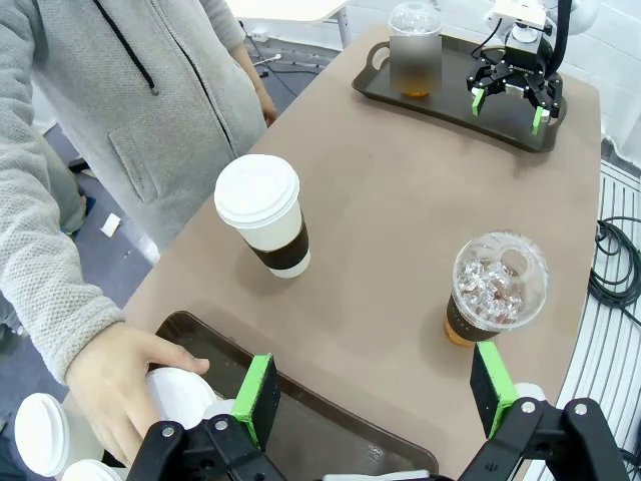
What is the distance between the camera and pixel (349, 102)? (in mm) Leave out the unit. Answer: 649
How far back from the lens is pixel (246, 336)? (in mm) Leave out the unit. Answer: 456
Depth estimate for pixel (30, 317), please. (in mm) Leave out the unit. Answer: 249
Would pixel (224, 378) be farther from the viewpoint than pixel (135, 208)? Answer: No
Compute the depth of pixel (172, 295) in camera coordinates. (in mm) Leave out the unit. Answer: 502
